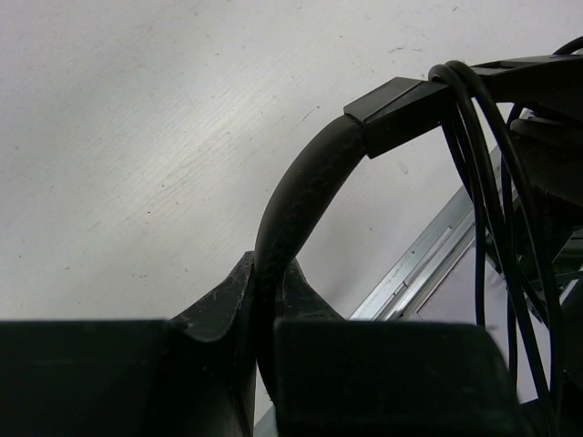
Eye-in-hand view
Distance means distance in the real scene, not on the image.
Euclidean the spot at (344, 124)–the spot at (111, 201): 24.1 cm
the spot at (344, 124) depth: 9.9 cm
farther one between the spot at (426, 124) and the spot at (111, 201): The spot at (111, 201)
